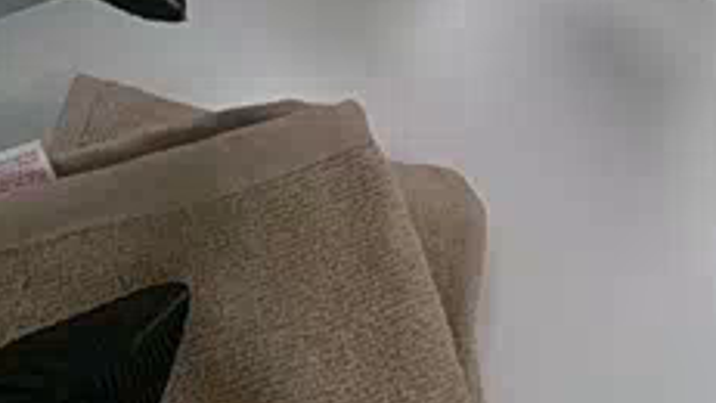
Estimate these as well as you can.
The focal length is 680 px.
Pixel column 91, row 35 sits 32.4 cm from the camera.
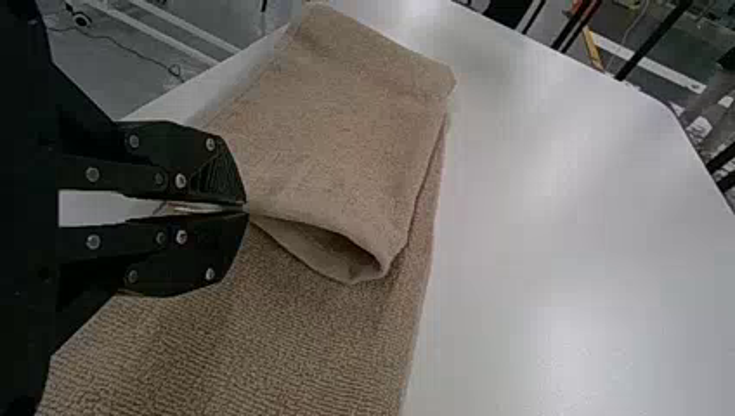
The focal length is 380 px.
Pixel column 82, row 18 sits 159.4 cm from the camera.
